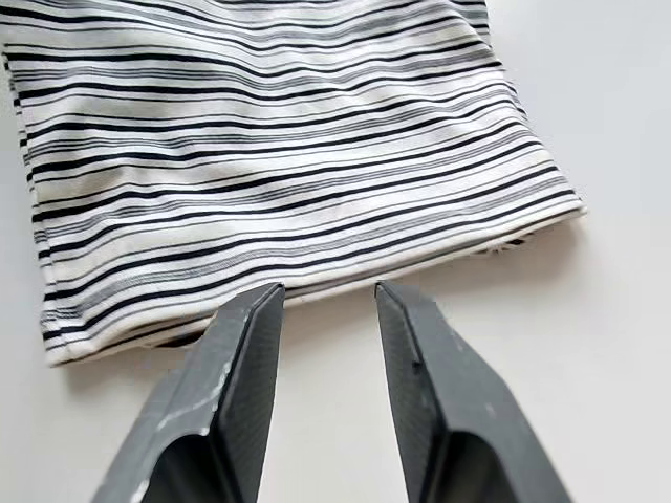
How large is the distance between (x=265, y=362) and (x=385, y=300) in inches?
1.32

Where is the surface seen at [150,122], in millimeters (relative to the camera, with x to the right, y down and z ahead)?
(-96, -78, 168)

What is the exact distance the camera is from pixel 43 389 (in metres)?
0.13

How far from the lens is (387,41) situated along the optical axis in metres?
0.22

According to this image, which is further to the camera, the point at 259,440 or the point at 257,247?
the point at 257,247

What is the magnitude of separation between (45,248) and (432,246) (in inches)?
7.23

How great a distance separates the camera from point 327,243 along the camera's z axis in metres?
0.17

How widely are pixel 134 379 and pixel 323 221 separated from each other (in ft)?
0.37

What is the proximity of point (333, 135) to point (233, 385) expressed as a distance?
0.17 metres

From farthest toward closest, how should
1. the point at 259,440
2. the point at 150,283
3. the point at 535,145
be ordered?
the point at 535,145 > the point at 150,283 > the point at 259,440

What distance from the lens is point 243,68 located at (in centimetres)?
18.8

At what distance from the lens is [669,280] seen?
21.3 centimetres

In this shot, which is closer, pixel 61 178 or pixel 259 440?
pixel 259 440

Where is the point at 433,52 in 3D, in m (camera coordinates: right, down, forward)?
(0.070, -0.152, 0.222)

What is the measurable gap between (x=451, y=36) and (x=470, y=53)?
0.02m

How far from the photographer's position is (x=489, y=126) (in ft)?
0.69

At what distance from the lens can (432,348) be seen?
0.06 metres

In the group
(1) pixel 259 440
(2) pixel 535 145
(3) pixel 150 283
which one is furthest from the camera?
(2) pixel 535 145

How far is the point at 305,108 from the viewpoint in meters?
0.19

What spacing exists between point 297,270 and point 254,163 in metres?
0.07

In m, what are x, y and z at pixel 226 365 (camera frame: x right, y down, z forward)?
(-0.021, 0.018, 0.062)

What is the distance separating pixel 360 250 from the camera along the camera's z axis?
0.17 meters
